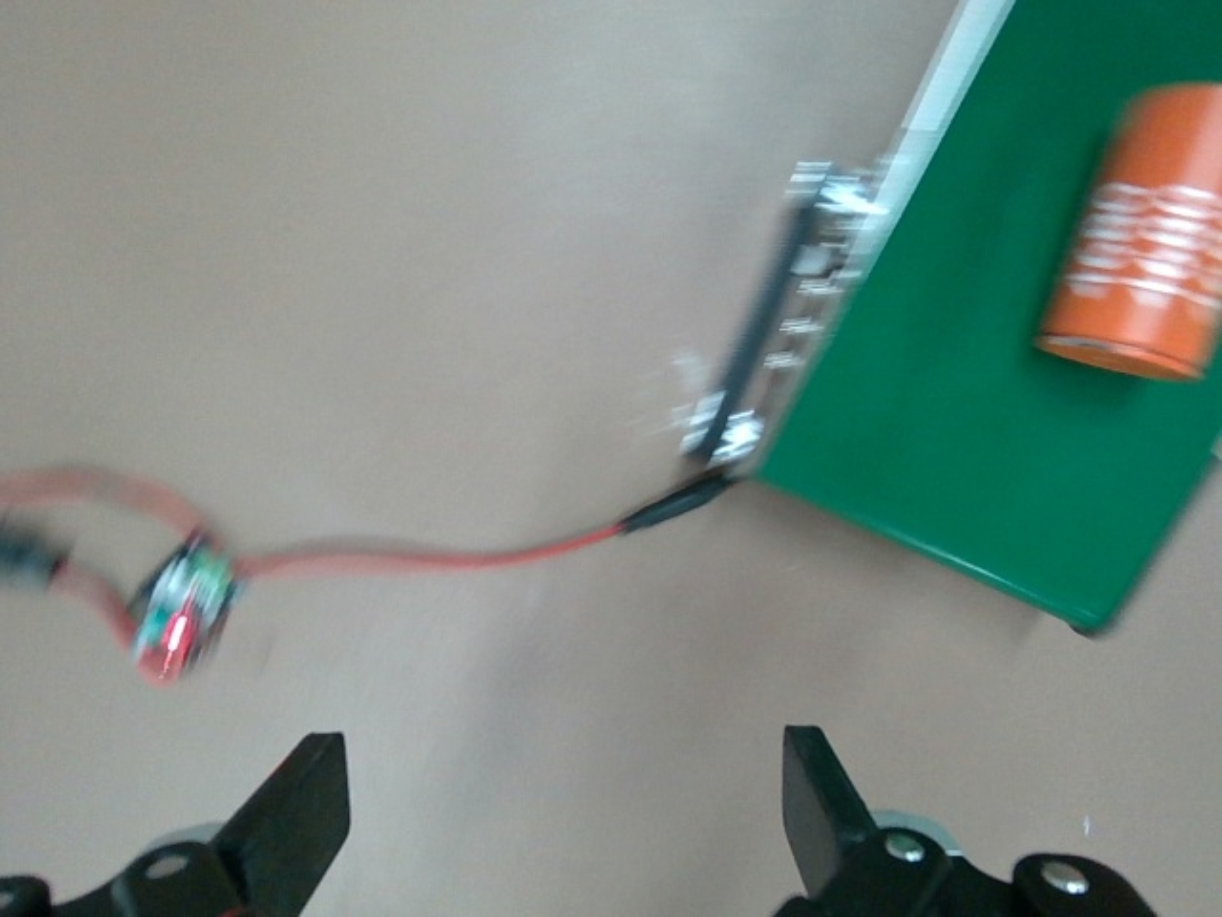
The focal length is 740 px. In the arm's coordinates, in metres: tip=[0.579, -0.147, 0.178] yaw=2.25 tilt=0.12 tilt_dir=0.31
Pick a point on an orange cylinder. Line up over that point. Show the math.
Orange cylinder: pixel (1138, 291)
Spot straight below the gripper: (613, 517)
Error right in the image ~ 0.175 m
Error up in the image ~ 0.099 m
Image right, in the arm's axes = (cos(yaw), sin(yaw)) = (cos(2.25), sin(2.25)) = (-0.628, 0.778)
Image up, in the arm's axes = (-sin(yaw), cos(yaw)) = (-0.778, -0.628)
Move = error right * image right + error up * image up = 0.175 * (-0.628, 0.778) + 0.099 * (-0.778, -0.628) = (-0.187, 0.074) m
Goal = tip + move = (0.579, -0.147) + (-0.187, 0.074) = (0.392, -0.073) m
Length of the move = sqrt((-0.187)**2 + 0.074**2) = 0.201 m
Lined up before moving (within 0.02 m)? 0.201 >= 0.02, so no
